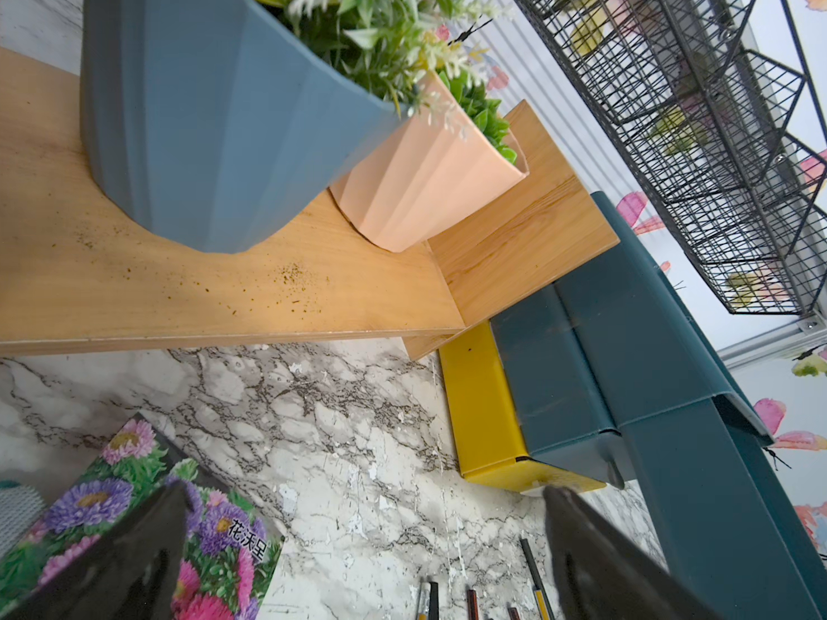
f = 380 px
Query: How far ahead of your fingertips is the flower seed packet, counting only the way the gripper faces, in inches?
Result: 2.3 inches
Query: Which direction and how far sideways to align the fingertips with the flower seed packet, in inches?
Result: 2.7 inches left
